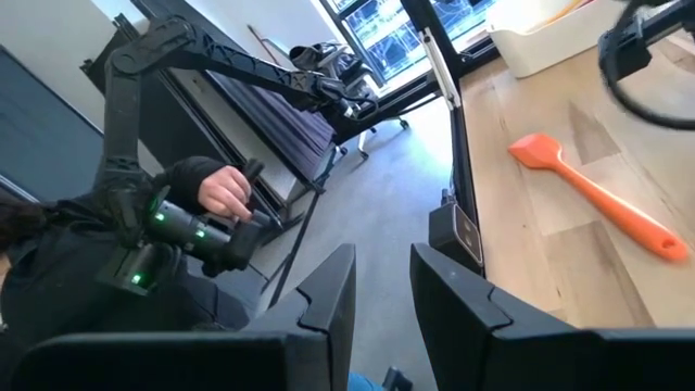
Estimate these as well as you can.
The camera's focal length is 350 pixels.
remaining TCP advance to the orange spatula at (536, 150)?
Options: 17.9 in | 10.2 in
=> 10.2 in
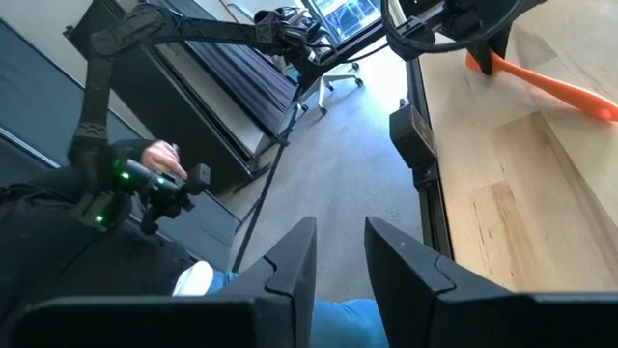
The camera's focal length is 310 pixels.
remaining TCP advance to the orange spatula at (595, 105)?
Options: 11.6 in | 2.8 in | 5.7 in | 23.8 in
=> 5.7 in
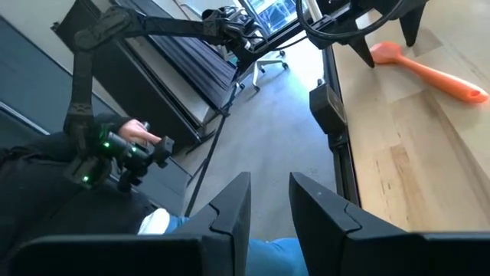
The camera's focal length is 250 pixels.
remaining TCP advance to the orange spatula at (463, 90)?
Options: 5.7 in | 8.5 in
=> 5.7 in
